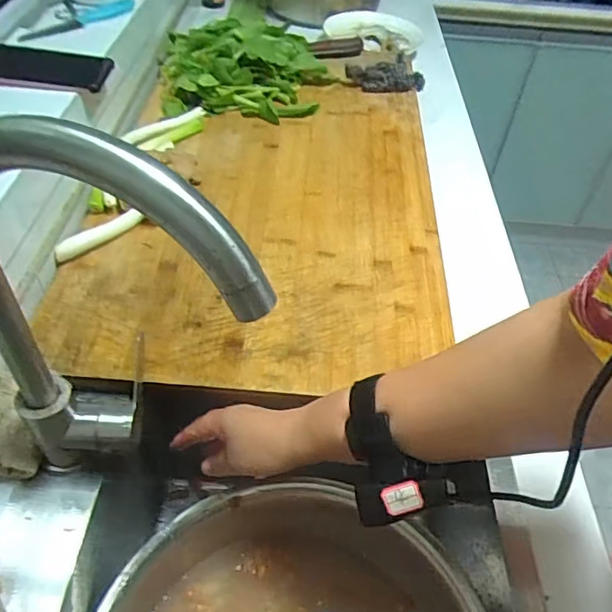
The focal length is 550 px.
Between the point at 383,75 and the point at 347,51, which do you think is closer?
the point at 383,75

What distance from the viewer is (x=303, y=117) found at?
0.861 metres

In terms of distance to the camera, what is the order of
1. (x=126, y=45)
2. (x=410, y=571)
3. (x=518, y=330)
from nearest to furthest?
(x=518, y=330) < (x=410, y=571) < (x=126, y=45)

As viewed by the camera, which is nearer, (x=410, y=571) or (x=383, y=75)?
(x=410, y=571)

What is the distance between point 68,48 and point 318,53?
425mm

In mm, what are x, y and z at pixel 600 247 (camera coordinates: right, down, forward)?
(1016, -201, 1893)

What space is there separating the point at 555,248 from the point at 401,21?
1042mm

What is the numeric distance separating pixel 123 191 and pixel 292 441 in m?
0.263

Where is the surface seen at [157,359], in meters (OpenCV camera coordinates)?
(-0.143, 0.052, 0.528)

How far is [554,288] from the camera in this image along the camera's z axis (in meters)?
1.963

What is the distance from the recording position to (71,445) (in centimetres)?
44.4

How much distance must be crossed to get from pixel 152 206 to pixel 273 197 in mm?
491

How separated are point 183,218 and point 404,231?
479 mm

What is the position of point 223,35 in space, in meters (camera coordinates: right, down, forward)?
(-0.136, -0.444, 0.900)

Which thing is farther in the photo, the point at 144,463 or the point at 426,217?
the point at 426,217

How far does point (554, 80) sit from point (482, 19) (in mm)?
263

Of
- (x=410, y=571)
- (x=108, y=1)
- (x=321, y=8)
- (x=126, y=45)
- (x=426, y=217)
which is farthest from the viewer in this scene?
(x=321, y=8)

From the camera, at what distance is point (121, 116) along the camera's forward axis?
929 millimetres

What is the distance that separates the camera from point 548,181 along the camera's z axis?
5.678ft

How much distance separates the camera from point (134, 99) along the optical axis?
92.4 cm

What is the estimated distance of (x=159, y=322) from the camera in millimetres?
566

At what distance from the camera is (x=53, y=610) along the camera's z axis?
0.688 meters

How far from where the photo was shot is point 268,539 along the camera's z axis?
55.7cm
